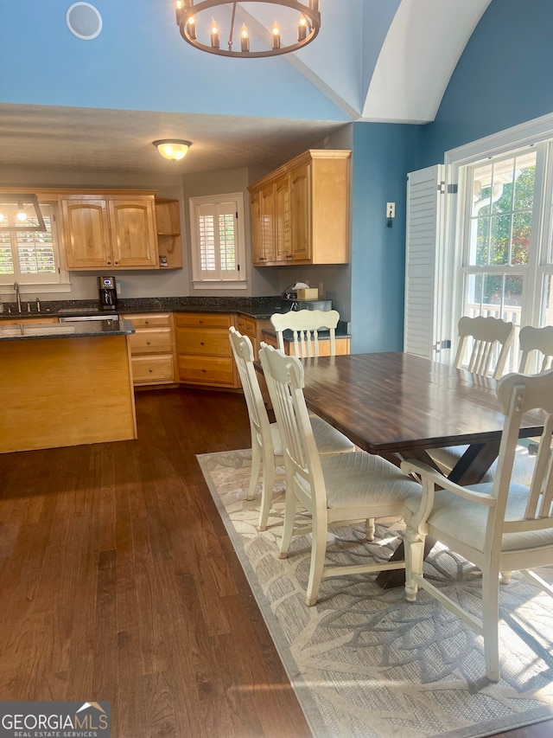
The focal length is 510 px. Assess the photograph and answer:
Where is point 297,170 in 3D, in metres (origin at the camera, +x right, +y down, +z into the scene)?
(0.17, -1.60, 4.11)

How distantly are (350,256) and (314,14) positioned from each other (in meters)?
2.15

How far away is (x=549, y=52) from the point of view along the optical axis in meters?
2.69

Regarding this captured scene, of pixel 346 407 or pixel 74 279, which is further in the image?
pixel 74 279

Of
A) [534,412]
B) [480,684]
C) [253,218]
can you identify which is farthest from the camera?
[253,218]

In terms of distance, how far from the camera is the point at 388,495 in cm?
192

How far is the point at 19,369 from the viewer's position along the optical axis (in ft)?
12.4

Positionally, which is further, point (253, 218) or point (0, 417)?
point (253, 218)

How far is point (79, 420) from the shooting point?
3982mm

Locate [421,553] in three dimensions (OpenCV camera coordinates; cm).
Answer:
(54, 69, 191)

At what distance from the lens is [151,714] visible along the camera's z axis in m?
1.53

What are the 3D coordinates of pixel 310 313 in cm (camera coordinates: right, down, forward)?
(23, -38, 346)

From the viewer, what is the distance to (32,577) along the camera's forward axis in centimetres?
225

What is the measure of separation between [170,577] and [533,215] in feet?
9.03

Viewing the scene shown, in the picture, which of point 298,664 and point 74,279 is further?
point 74,279

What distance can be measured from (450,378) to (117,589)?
5.93ft

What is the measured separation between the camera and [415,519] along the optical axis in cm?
178

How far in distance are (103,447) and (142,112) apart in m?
2.46

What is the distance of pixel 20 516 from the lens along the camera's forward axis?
283 cm

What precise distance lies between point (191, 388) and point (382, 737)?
4783mm

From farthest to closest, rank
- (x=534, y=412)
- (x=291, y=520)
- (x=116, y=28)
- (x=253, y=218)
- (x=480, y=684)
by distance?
(x=253, y=218) → (x=116, y=28) → (x=291, y=520) → (x=534, y=412) → (x=480, y=684)

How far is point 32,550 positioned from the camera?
8.13 ft

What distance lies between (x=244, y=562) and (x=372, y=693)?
87 centimetres
